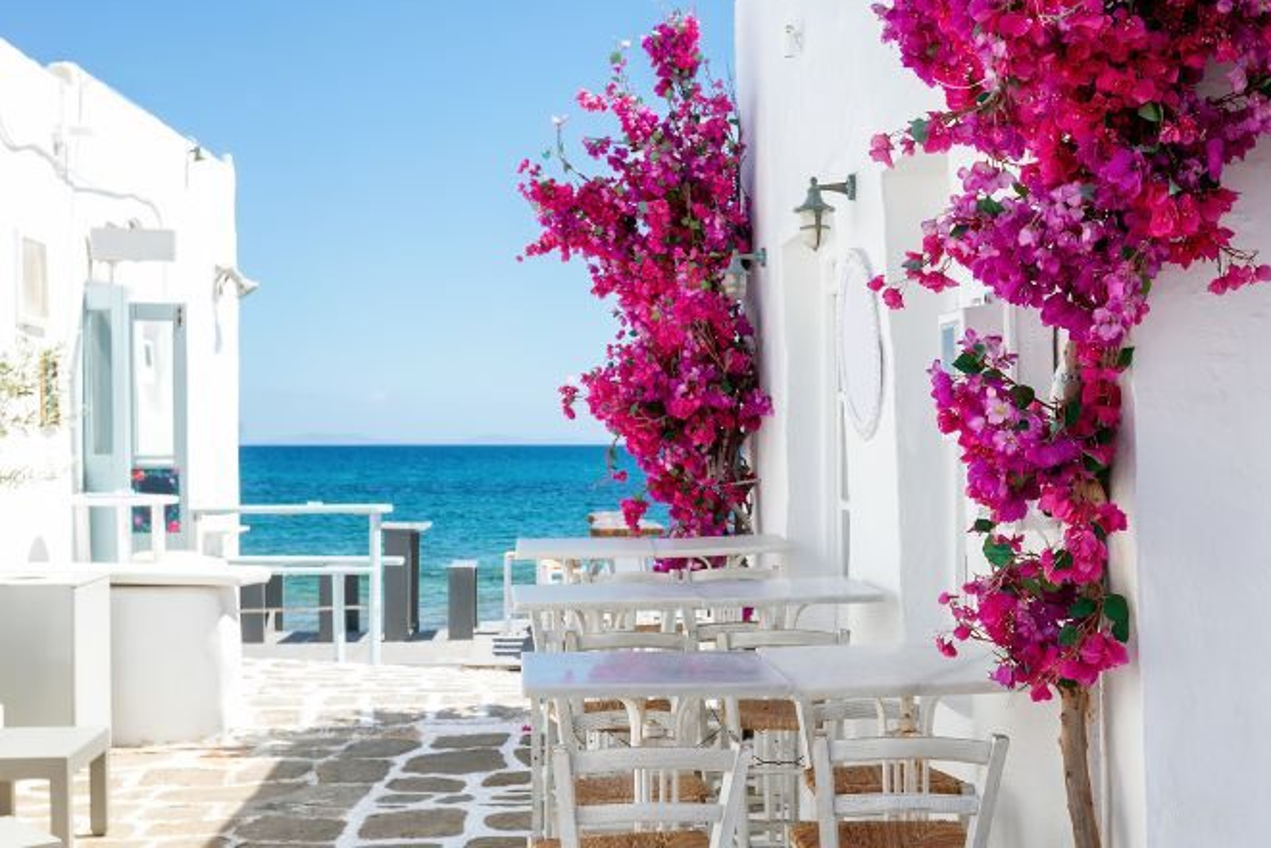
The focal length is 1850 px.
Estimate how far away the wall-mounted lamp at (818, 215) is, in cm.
750.8
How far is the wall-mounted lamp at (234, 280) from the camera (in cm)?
1364.5
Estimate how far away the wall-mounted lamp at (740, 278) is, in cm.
935.9
